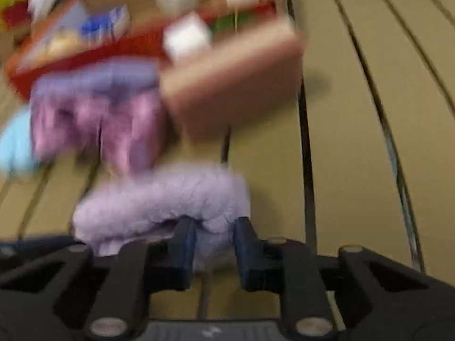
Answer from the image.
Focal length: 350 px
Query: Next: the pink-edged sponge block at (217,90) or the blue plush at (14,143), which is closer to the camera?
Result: Closer: the pink-edged sponge block
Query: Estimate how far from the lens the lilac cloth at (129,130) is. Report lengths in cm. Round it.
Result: It's 25 cm away.
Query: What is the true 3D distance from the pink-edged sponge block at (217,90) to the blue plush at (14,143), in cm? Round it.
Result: Looks like 22 cm.
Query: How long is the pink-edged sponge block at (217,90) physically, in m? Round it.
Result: 0.10 m end to end.
